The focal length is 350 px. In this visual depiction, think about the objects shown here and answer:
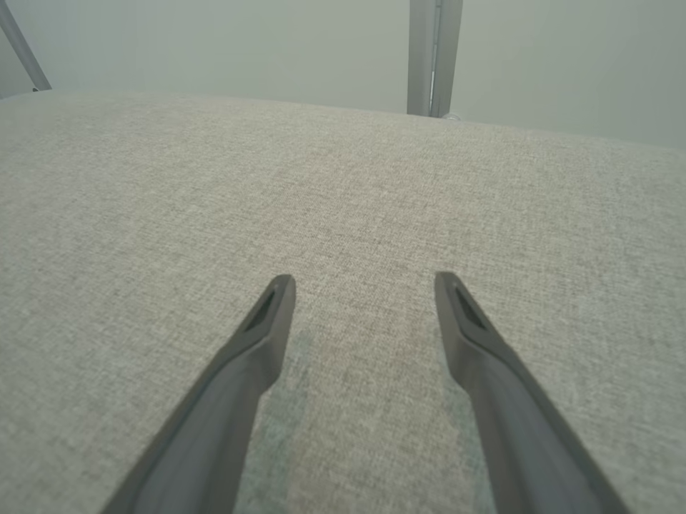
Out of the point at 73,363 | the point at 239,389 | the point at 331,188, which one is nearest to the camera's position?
the point at 239,389

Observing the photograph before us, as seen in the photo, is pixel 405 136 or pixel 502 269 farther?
pixel 405 136

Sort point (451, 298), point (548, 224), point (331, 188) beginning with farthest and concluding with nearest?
1. point (331, 188)
2. point (548, 224)
3. point (451, 298)

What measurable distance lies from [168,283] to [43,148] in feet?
0.709

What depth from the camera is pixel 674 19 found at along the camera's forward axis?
1.262ft

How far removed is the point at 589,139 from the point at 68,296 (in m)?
0.301

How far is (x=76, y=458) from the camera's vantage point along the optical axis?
0.321 ft

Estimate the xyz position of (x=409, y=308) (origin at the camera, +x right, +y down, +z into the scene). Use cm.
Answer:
(2.4, 1.8, 12.4)

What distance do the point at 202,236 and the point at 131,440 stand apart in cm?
8.7

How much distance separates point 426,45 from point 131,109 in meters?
0.416

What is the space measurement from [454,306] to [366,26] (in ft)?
1.878

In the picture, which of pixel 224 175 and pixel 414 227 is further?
pixel 224 175

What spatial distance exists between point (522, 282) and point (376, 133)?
15.5 centimetres

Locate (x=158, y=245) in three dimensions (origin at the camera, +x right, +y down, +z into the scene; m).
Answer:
(-0.082, -0.005, 0.160)

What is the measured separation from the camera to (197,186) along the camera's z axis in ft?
0.639

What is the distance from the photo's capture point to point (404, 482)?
0.285 ft

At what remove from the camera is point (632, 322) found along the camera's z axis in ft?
0.374

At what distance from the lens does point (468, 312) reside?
90 mm

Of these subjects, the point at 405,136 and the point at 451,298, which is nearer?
the point at 451,298

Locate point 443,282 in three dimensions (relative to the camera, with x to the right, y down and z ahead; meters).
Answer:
(0.028, 0.007, 0.098)

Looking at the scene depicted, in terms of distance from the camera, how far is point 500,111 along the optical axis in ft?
1.768

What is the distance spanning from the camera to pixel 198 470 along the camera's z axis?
5.8 cm

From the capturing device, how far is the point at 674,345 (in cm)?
10.7
